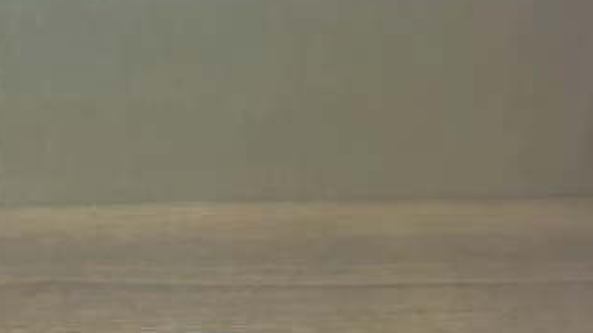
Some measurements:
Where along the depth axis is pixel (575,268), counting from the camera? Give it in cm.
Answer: 55 cm
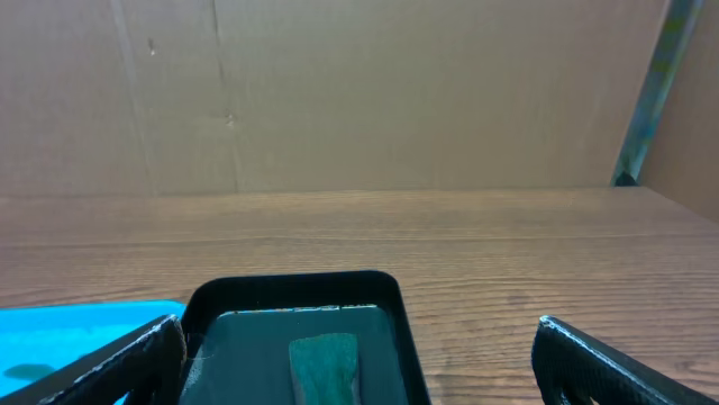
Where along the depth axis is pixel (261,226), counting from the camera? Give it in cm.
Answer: 53 cm
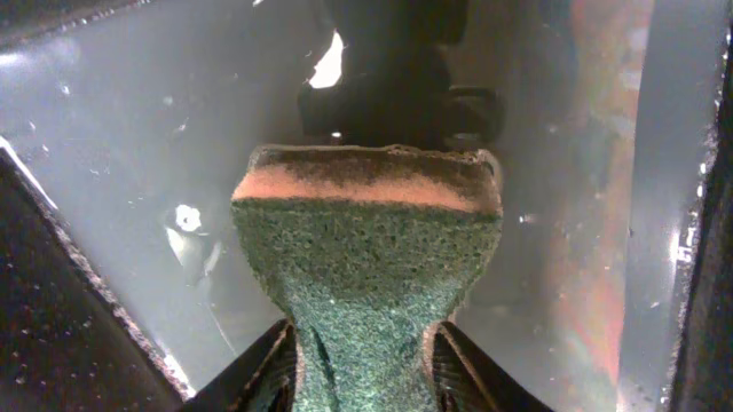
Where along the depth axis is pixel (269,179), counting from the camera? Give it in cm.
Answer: 8 cm
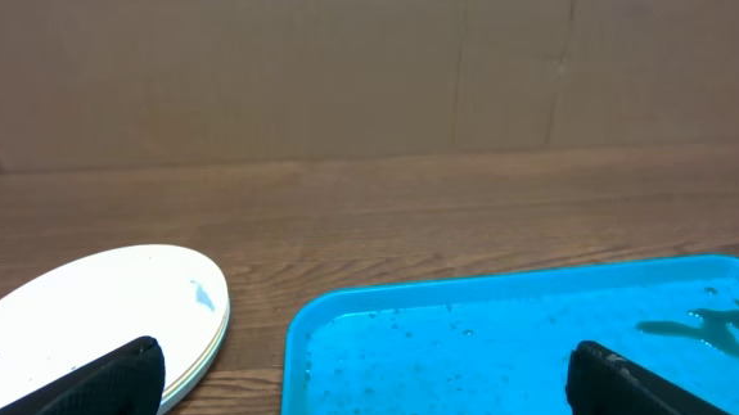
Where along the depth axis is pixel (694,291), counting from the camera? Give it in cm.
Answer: 35 cm
